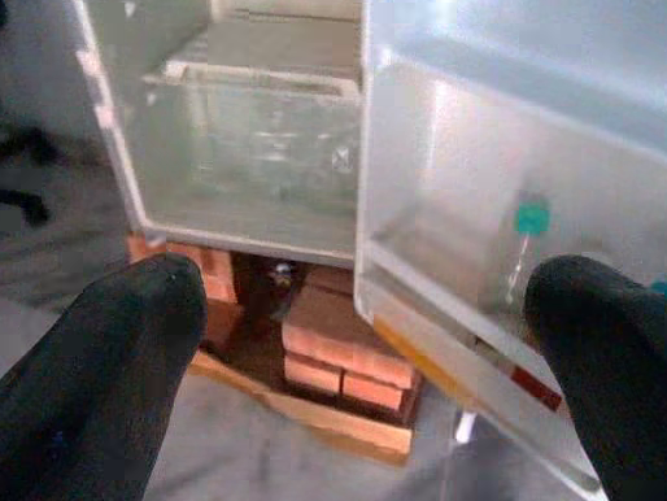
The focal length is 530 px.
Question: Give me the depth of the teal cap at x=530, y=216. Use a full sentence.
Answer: The teal cap at x=530, y=216 is at a depth of 466 millimetres.

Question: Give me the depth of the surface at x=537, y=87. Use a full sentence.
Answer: The surface at x=537, y=87 is at a depth of 394 millimetres.

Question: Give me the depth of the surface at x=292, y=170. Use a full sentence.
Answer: The surface at x=292, y=170 is at a depth of 842 millimetres.

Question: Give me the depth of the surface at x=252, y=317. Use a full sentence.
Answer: The surface at x=252, y=317 is at a depth of 972 millimetres.

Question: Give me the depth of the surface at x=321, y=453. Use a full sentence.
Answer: The surface at x=321, y=453 is at a depth of 832 millimetres.

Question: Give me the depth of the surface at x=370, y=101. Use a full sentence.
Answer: The surface at x=370, y=101 is at a depth of 484 millimetres.

